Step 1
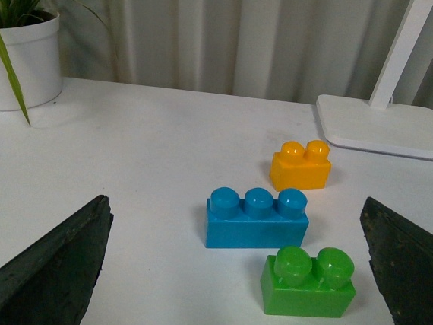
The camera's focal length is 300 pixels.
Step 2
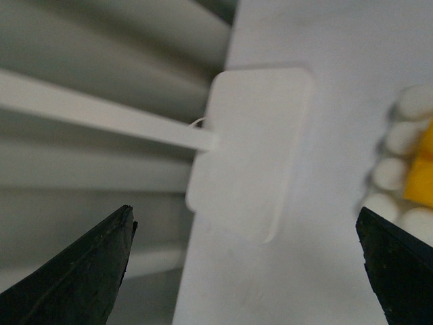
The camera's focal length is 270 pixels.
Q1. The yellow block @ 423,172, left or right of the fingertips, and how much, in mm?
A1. Roughly 142 mm right.

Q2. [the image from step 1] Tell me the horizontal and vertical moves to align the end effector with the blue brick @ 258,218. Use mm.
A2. Adjust 39 mm right and 127 mm down.

